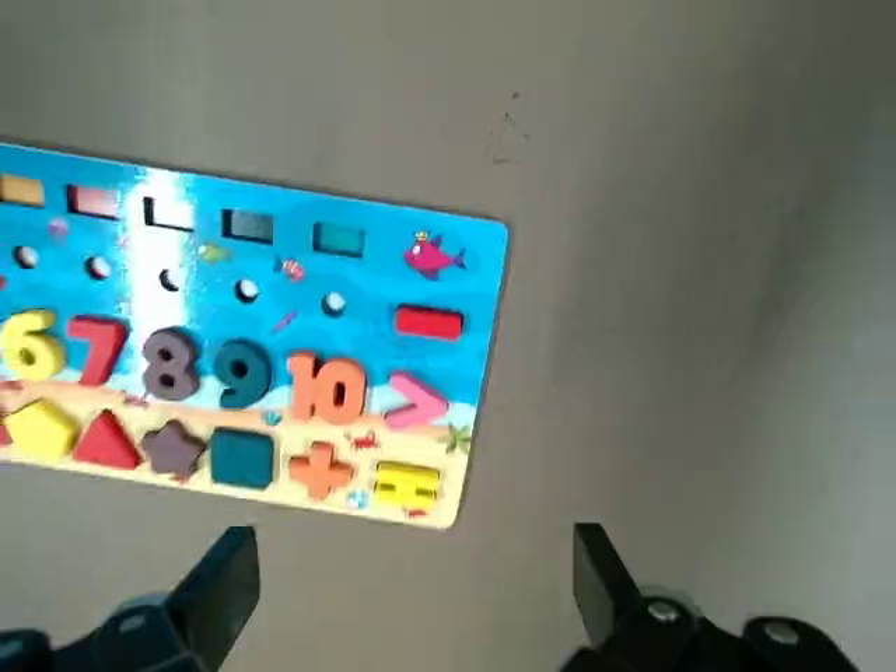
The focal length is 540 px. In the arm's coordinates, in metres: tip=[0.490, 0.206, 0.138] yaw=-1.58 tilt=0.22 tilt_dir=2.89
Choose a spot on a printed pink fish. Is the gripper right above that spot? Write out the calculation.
Printed pink fish: pixel (424, 258)
Spot straight below the gripper: (448, 358)
Gap right in the image ~ -0.011 m
Gap up in the image ~ 0.053 m
Image right, in the arm's axes = (cos(yaw), sin(yaw)) = (cos(-1.58), sin(-1.58)) = (-0.009, -1.000)
Image up, in the arm's axes = (-sin(yaw), cos(yaw)) = (1.000, -0.009)
Move = gap right * image right + gap up * image up = -0.011 * (-0.009, -1.000) + 0.053 * (1.000, -0.009) = (0.053, 0.011) m
Goal = tip + move = (0.490, 0.206) + (0.053, 0.011) = (0.543, 0.217) m
Distance to move = sqrt(0.053**2 + 0.011**2) = 0.054 m
Lined up (within 0.02 m)? 0.054 >= 0.02, so no
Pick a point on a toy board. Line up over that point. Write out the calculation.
Toy board: pixel (213, 335)
Spot straight below the gripper: (448, 358)
Gap right in the image ~ -0.126 m
Gap up in the image ~ 0.012 m
Image right, in the arm's axes = (cos(yaw), sin(yaw)) = (cos(-1.58), sin(-1.58)) = (-0.009, -1.000)
Image up, in the arm's axes = (-sin(yaw), cos(yaw)) = (1.000, -0.009)
Move = gap right * image right + gap up * image up = -0.126 * (-0.009, -1.000) + 0.012 * (1.000, -0.009) = (0.013, 0.126) m
Goal = tip + move = (0.490, 0.206) + (0.013, 0.126) = (0.503, 0.332) m
Distance to move = sqrt(0.013**2 + 0.126**2) = 0.127 m
Lined up before moving (within 0.02 m)? 0.127 >= 0.02, so no
